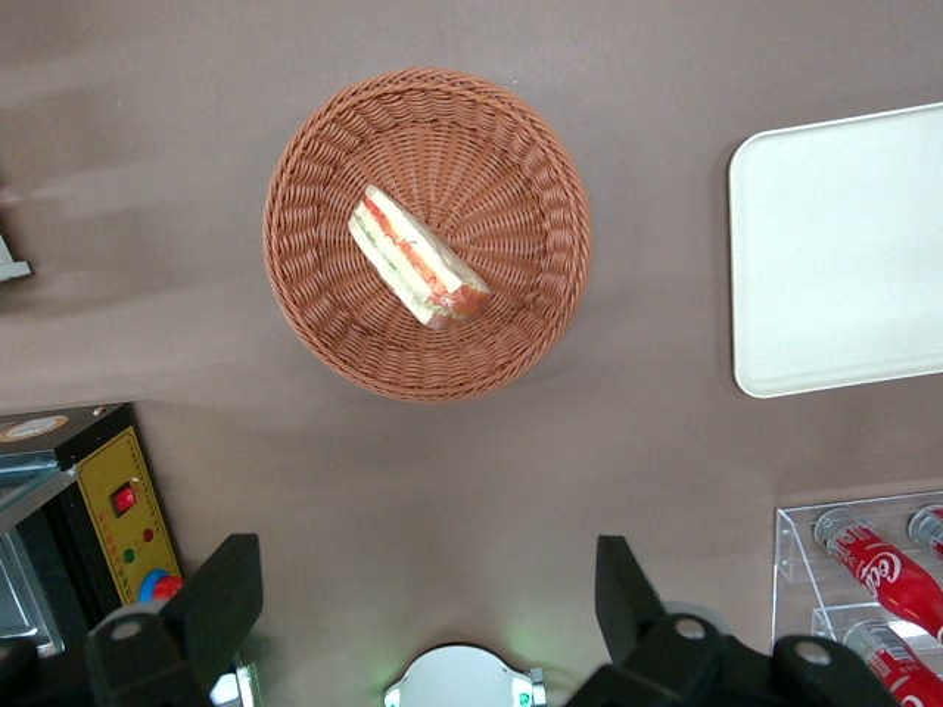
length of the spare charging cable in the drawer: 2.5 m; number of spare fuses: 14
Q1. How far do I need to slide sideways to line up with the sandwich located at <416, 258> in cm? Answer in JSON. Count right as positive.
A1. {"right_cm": -3.5}

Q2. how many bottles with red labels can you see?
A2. there are three bottles with red labels in view.

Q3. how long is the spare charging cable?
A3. the spare charging cable is 2.5 m long.

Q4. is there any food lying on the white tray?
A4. no, the part in view is empty.

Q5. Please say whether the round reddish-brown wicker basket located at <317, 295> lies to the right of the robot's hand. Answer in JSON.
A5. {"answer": false}

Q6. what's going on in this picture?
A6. it's a view from above of a table with a wrapped sandwich in a woven basket, a white tray, some red coca-cola bottles in a clear rack, a black and yellow machine, and dark gripper parts along the bottom edge.

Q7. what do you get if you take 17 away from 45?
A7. 28

